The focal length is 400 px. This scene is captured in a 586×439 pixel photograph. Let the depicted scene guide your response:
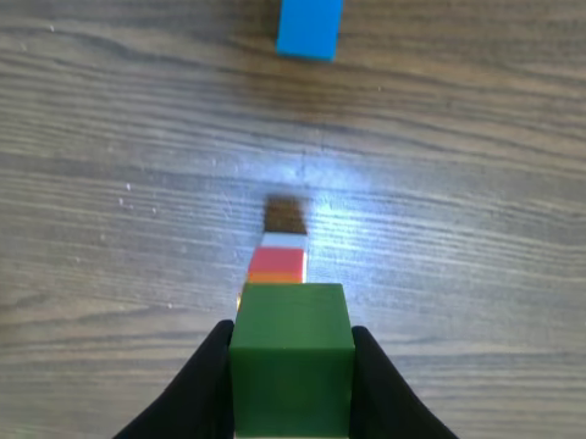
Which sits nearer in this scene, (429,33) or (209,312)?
(429,33)

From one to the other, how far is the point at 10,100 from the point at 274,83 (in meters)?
0.147

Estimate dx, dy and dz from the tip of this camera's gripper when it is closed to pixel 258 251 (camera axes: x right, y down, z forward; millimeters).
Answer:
(-18, -15, 110)

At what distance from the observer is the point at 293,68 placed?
205 millimetres

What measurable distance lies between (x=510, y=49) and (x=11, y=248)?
0.306m

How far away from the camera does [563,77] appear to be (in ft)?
0.654

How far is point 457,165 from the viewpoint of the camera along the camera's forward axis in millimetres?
216

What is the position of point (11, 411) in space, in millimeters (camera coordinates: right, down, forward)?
(-211, 144, 294)

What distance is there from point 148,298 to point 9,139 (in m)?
0.122

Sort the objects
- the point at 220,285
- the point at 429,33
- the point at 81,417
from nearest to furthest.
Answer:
the point at 429,33, the point at 220,285, the point at 81,417

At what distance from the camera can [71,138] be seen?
0.223 m

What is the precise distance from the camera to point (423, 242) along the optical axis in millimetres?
232

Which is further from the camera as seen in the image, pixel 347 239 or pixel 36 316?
pixel 36 316

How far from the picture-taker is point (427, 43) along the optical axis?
7.76 inches

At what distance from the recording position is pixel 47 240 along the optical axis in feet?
0.804

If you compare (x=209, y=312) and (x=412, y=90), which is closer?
(x=412, y=90)

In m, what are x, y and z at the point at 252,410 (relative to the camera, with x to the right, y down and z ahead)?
(-0.009, 0.040, 0.083)

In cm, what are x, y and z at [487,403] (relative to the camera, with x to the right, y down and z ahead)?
(13.1, 12.4, 26.6)

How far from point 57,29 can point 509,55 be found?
23.0cm

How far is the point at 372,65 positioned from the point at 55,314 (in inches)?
9.86

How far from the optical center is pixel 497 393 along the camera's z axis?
26.3 cm

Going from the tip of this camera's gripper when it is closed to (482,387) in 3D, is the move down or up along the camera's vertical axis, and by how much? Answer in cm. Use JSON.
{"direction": "down", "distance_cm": 7.9}

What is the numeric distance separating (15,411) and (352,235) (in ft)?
0.930

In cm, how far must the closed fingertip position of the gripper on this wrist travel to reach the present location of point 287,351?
2.0

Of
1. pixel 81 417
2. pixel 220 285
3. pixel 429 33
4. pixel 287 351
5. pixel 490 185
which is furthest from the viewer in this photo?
pixel 81 417

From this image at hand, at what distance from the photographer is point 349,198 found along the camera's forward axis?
0.225 metres

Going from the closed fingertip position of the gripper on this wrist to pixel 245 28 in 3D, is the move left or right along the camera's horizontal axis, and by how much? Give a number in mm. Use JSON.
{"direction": "left", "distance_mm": 23}
